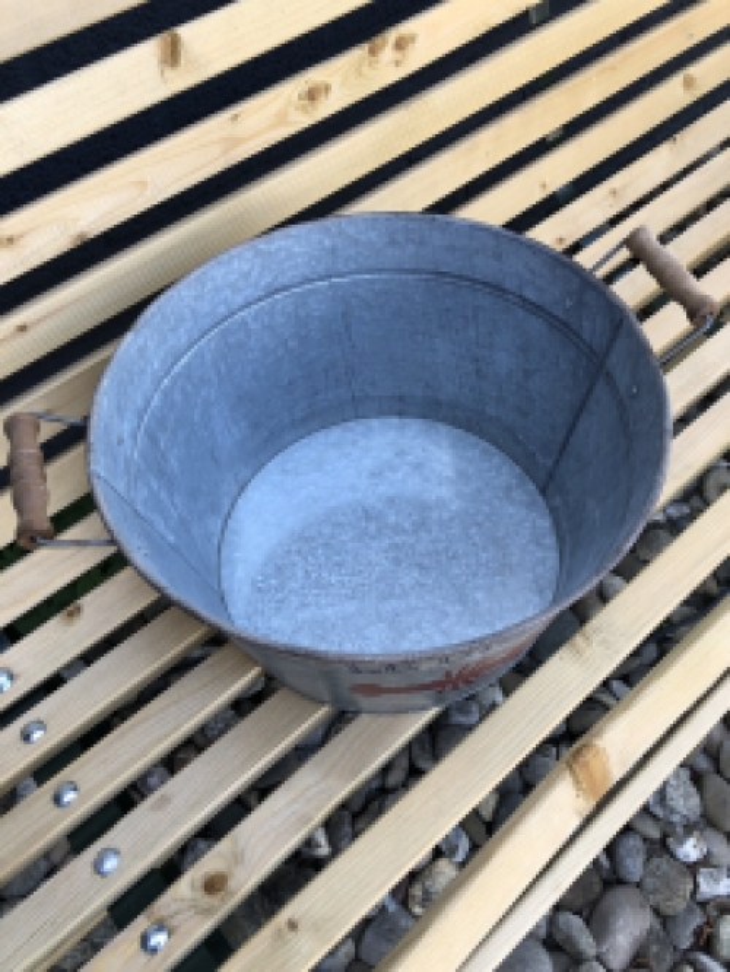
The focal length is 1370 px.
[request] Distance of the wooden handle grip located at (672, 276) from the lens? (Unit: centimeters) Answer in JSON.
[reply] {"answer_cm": 85.1}
